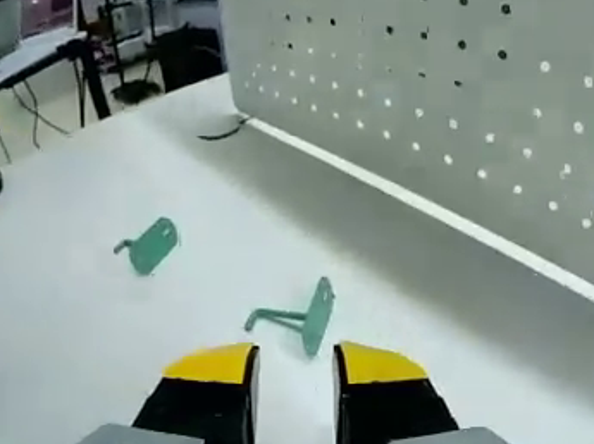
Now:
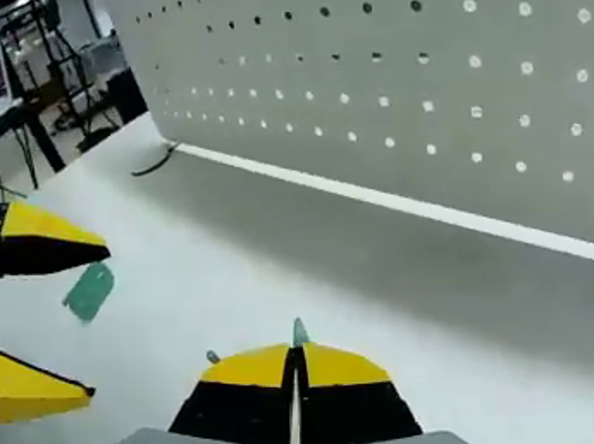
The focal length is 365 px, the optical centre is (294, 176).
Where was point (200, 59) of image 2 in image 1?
[291, 44]
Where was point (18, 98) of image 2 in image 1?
[82, 32]
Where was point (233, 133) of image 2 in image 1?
[306, 118]
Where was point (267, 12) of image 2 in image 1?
[370, 21]
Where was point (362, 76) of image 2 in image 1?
[439, 98]
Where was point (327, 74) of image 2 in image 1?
[409, 88]
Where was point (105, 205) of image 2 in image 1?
[162, 156]
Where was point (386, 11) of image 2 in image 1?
[476, 51]
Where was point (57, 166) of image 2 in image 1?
[101, 108]
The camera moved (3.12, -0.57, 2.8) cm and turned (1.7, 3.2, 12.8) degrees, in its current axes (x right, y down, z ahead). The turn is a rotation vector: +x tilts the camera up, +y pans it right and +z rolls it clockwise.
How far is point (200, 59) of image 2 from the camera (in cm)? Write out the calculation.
Same point in image 1: (291, 44)
Lens distortion: too large to triangulate
Estimated depth ~ 27.0 cm
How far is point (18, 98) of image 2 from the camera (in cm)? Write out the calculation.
Same point in image 1: (82, 32)
Lens distortion: too large to triangulate
Estimated depth ~ 53.5 cm
